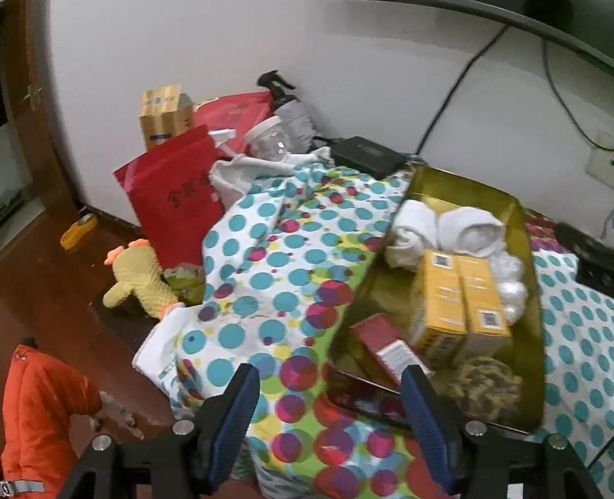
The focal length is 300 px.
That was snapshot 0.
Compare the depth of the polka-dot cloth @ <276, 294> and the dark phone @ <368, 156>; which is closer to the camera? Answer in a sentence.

Looking at the polka-dot cloth @ <276, 294> and the dark phone @ <368, 156>, what sits nearer the lens is the polka-dot cloth.

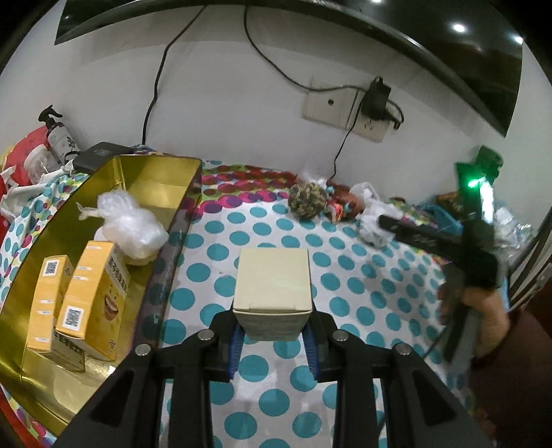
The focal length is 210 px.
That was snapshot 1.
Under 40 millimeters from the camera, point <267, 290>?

no

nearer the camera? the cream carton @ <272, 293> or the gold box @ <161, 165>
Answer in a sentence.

Of the two, the cream carton @ <272, 293> and the gold box @ <161, 165>, the one nearest the camera is the cream carton.

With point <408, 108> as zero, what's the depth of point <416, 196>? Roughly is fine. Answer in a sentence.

The depth of point <416, 196> minus the depth of point <408, 108> comes out to 145 millimeters.

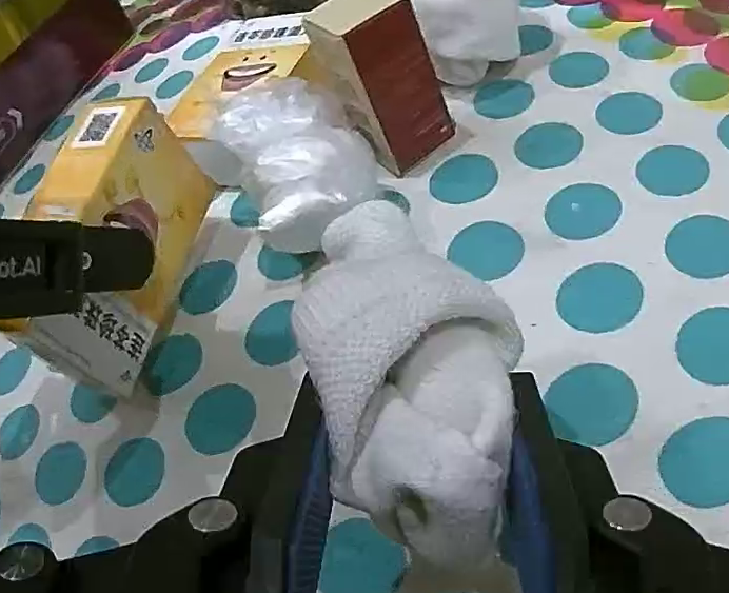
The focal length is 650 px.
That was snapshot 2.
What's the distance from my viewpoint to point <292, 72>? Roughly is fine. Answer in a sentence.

The picture puts point <292, 72> at a depth of 247 millimeters.

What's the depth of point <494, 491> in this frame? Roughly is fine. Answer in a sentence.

Relative to the camera, point <494, 491> sits at a depth of 97 millimeters.

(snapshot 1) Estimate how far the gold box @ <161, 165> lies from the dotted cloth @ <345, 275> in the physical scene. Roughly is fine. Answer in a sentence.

The gold box @ <161, 165> lies at a distance from the dotted cloth @ <345, 275> of about 290 millimeters.

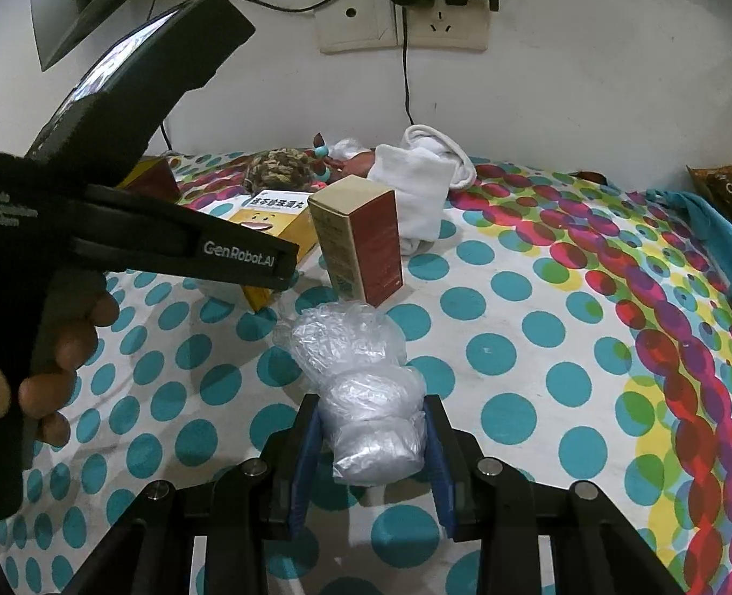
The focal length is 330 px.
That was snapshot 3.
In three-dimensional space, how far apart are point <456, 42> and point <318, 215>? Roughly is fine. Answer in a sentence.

distance from point <456, 42> to point <318, 215> is roughly 240 millimeters

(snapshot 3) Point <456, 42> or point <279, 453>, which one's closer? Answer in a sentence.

Of point <279, 453> and point <456, 42>, nearest the camera position is point <279, 453>.

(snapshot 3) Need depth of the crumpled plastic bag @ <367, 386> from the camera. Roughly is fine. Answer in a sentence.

The estimated depth of the crumpled plastic bag @ <367, 386> from the camera is 100 millimeters.

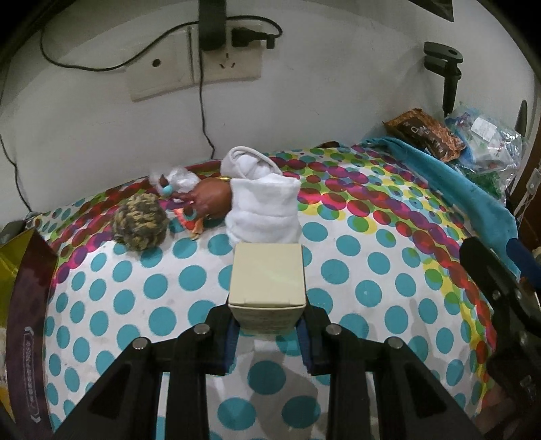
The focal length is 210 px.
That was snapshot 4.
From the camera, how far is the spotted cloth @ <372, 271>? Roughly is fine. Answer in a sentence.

From the look of it, the spotted cloth @ <372, 271> is 161 millimeters from the camera.

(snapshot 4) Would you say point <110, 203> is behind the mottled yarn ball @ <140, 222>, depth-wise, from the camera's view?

yes

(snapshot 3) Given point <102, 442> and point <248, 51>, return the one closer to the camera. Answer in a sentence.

Between point <102, 442> and point <248, 51>, the one more in the foreground is point <102, 442>.

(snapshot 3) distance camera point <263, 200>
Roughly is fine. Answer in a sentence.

Relative to the camera, point <263, 200> sits at a depth of 216 millimeters.

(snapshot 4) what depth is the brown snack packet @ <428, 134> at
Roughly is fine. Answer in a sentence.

The estimated depth of the brown snack packet @ <428, 134> from the camera is 242 millimeters.

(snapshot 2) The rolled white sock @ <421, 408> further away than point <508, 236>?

no

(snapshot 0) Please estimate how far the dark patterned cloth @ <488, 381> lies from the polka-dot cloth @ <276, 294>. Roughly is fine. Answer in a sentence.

Between the dark patterned cloth @ <488, 381> and the polka-dot cloth @ <276, 294>, the distance is 197 millimeters.

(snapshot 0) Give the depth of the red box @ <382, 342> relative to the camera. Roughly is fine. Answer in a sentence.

The range from the camera to the red box @ <382, 342> is 193 millimeters.

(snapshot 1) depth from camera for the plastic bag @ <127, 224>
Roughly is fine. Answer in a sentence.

Measured from the camera, the plastic bag @ <127, 224> is 130 millimeters away.

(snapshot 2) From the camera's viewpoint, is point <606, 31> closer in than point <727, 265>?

no

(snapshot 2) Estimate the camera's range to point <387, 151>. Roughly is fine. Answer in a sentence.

Point <387, 151> lies at roughly 224 millimeters from the camera.

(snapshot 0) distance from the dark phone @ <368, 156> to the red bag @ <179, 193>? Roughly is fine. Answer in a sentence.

The red bag @ <179, 193> lies at a distance from the dark phone @ <368, 156> of about 297 millimeters.

